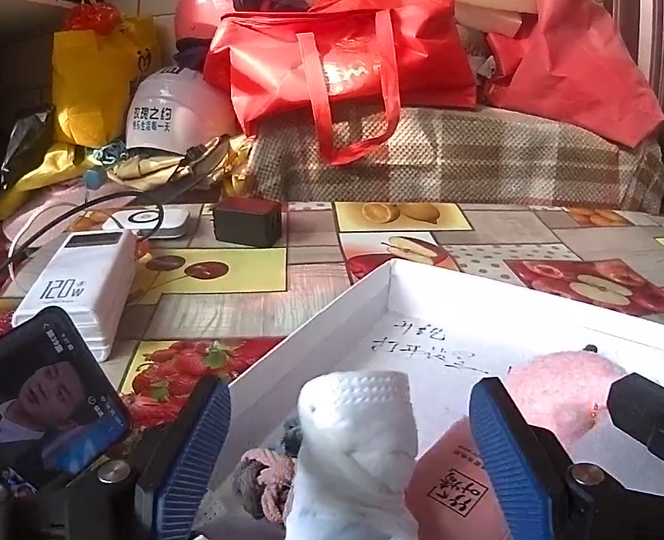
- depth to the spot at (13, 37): 72.6 cm
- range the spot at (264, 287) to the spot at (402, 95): 41.2 cm
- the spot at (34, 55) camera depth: 78.2 cm
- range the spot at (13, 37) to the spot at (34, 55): 7.4 cm
